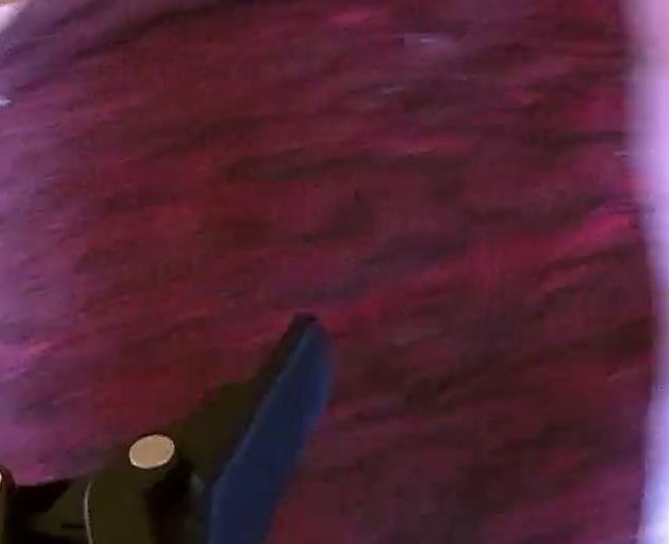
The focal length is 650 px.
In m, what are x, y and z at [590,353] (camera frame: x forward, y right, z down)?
(0.126, 0.052, 0.018)

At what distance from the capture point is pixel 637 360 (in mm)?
122

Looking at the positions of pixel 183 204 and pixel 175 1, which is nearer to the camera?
pixel 183 204

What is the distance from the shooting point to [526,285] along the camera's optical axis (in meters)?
0.138

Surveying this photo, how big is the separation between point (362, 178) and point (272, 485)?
0.318 feet

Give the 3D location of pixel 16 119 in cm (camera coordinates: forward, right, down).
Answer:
(31.5, -17.8, -7.2)

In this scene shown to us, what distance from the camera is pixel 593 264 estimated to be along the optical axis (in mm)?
134

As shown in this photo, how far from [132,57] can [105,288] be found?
0.119m

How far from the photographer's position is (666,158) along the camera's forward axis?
139 millimetres

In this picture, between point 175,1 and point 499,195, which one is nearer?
point 499,195

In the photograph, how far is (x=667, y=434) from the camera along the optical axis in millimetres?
114

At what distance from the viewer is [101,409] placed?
17.7 centimetres

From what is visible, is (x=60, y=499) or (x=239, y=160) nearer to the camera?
(x=60, y=499)

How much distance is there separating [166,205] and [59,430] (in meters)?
0.079

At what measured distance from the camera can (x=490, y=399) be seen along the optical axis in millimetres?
130

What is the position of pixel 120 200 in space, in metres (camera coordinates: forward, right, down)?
(0.217, -0.076, -0.022)

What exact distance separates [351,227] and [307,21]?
0.092 m

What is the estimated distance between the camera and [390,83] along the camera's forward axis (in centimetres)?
18.0

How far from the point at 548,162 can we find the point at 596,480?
77mm

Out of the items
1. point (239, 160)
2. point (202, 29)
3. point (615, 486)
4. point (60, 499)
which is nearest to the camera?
point (60, 499)

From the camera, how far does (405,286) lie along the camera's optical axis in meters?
0.150

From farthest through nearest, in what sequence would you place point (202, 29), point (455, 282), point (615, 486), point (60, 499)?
point (202, 29) > point (455, 282) > point (615, 486) > point (60, 499)

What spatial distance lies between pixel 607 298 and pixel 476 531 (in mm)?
57
